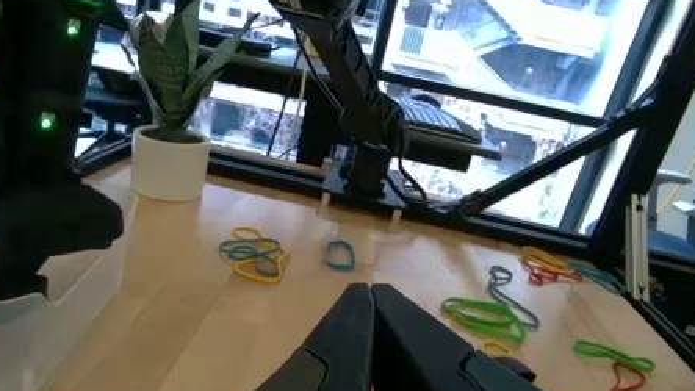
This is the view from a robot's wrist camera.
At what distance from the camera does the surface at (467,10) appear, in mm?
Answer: I'd estimate 2621 millimetres.
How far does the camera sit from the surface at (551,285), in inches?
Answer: About 25.4 inches.
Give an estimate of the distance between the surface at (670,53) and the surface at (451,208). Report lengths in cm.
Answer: Approximately 34.5 centimetres.
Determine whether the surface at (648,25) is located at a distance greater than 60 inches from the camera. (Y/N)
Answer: Y
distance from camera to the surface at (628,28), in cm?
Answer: 264.3 centimetres or so.
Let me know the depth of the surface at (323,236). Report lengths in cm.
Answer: About 62.6 centimetres from the camera.
